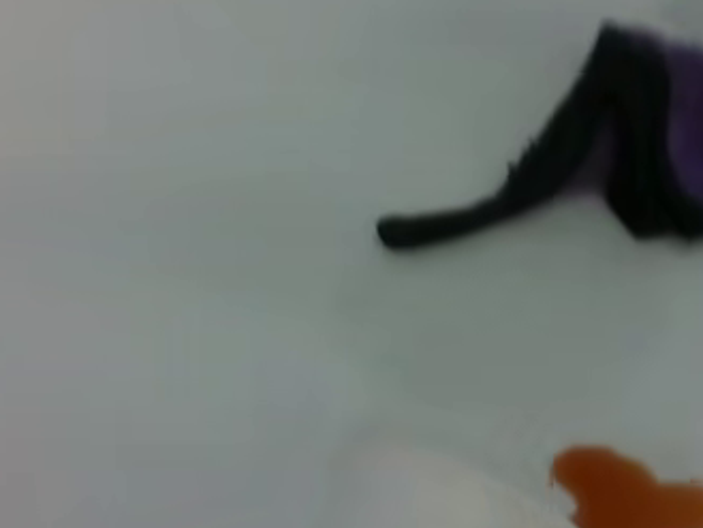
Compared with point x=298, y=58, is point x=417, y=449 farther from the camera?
No

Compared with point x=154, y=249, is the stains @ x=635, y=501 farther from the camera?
No

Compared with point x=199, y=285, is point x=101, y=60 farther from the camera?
Yes

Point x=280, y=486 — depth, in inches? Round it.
16 inches

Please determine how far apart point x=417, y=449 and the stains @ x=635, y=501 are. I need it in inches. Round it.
3 inches

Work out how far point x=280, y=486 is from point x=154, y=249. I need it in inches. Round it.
5 inches

